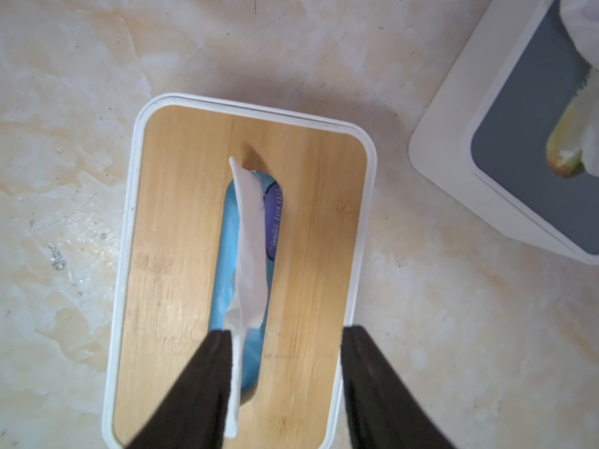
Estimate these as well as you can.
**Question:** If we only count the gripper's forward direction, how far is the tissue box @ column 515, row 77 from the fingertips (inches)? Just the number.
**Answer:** 4.3

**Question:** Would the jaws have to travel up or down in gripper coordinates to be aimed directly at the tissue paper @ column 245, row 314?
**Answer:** down

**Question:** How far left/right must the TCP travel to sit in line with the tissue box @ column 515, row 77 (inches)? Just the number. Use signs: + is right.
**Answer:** 5.0

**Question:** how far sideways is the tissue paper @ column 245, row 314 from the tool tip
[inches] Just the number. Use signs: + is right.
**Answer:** -0.7

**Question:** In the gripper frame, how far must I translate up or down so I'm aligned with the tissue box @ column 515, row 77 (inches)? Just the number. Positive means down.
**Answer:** -2.5

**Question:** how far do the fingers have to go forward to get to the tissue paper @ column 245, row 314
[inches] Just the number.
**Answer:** 1.5

